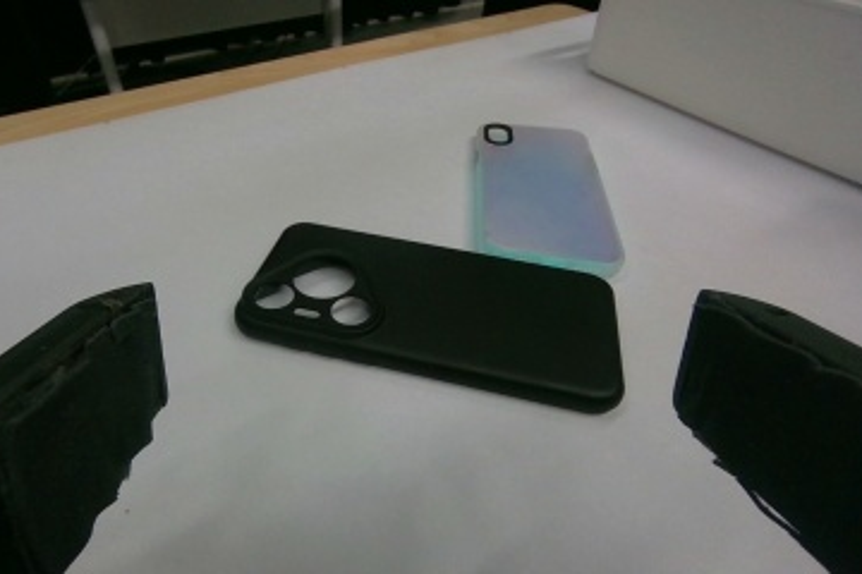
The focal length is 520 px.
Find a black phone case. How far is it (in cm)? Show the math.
Position in the image: (492, 324)
Endpoints: (258, 272), (619, 350)
Span in pixels = √((619 − 258)² + (350 − 272)²) = 369 px
Physical span ≈ 16.2 cm
Distance = focal length × physical span ÷ span in pixels = 520 × 16.2 ÷ 369 = 22.8 cm
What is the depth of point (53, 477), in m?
0.06
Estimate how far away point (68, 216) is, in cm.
28.9
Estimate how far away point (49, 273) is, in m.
0.26
